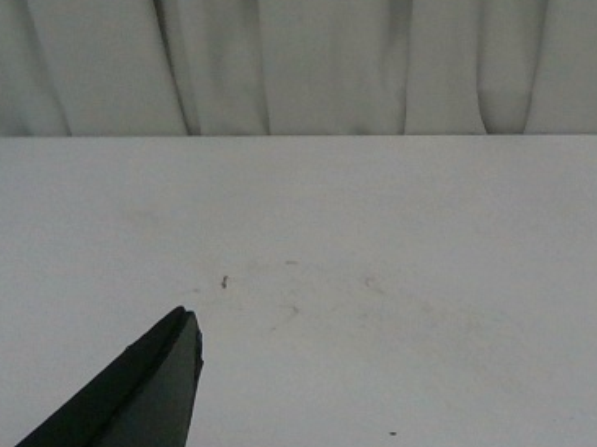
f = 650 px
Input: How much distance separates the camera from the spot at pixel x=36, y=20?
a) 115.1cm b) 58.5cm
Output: b) 58.5cm
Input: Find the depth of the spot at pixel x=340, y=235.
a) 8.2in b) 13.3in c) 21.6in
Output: c) 21.6in
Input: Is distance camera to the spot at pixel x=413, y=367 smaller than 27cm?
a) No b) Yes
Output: a) No
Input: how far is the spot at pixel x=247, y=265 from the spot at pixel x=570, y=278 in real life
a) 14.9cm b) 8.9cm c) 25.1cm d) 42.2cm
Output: c) 25.1cm
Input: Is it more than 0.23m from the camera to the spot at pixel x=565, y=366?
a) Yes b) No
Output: a) Yes
